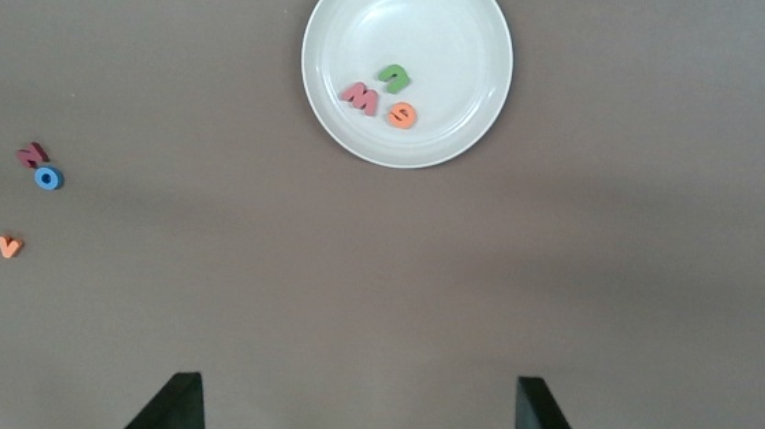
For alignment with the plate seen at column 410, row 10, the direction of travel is right.
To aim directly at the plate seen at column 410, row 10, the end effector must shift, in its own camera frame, up.
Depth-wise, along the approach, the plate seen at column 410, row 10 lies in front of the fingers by 36.3 centimeters.
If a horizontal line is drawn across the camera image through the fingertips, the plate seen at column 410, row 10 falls above it.
